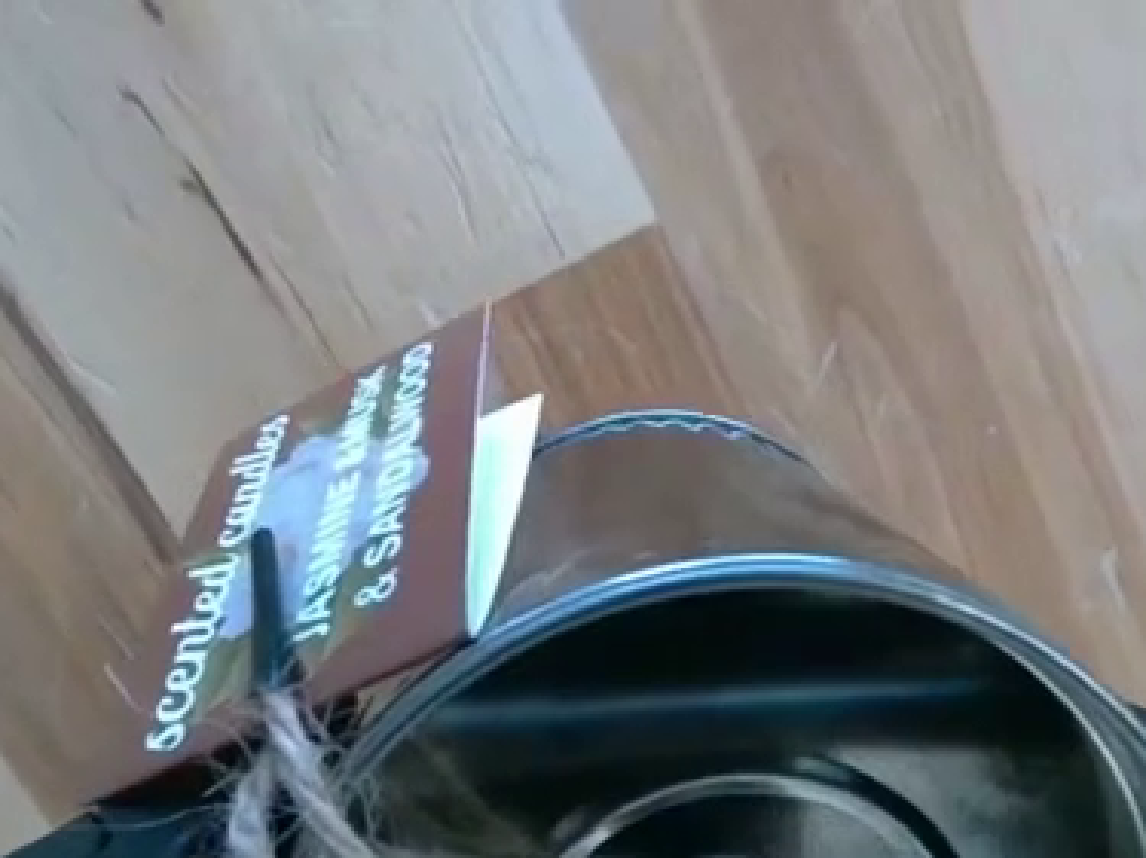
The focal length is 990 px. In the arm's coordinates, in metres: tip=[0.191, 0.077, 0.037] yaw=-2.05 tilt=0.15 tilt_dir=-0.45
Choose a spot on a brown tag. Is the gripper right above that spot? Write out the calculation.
Brown tag: at (343, 474)
Where the gripper would land: (719, 719)
Error right in the image ≈ -0.036 m
Error up in the image ≈ 0.029 m
Image right, in the arm's axes = (cos(yaw), sin(yaw)) = (cos(-2.05), sin(-2.05)) = (-0.461, -0.887)
Image up, in the arm's axes = (-sin(yaw), cos(yaw)) = (0.887, -0.461)
Move = error right * image right + error up * image up = -0.036 * (-0.461, -0.887) + 0.029 * (0.887, -0.461) = (0.042, 0.019) m
Target = tip + move = (0.191, 0.077) + (0.042, 0.019) = (0.233, 0.096) m
Length of the move = sqrt(0.042^2 + 0.019^2) = 0.046 m
Lined up (within 0.02 m)? 0.046 >= 0.02, so no
